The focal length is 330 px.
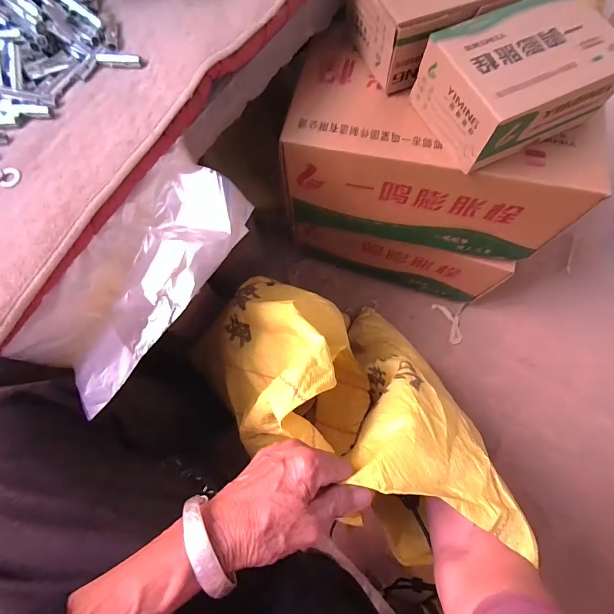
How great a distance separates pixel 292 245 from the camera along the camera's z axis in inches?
28.12

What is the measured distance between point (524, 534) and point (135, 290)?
1.303ft

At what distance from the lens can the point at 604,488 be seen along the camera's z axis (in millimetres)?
601

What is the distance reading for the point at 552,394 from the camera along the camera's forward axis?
0.647 m

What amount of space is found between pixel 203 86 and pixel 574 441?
2.710ft

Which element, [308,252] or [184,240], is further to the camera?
[308,252]

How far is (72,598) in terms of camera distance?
0.187m

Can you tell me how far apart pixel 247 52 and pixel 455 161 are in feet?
0.854

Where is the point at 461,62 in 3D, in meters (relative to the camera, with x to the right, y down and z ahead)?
(0.157, -0.250, 0.333)

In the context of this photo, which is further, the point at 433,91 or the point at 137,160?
the point at 433,91

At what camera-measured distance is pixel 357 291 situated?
0.732 m

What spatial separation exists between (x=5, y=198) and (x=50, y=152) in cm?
5.7

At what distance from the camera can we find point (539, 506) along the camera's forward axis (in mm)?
616

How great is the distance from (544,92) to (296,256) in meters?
0.489

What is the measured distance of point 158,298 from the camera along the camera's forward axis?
299mm

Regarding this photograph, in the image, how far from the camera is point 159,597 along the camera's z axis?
0.188m

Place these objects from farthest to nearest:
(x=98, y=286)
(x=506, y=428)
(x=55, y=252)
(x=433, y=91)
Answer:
(x=506, y=428) → (x=433, y=91) → (x=98, y=286) → (x=55, y=252)

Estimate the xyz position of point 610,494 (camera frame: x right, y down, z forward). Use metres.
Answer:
(0.551, 0.340, 0.598)

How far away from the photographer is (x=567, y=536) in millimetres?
597

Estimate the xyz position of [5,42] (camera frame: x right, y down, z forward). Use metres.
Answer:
(-0.281, -0.247, 0.308)

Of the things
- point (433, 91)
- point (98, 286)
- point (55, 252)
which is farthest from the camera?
point (433, 91)

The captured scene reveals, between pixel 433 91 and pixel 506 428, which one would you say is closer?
pixel 433 91

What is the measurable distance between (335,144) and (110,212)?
265mm
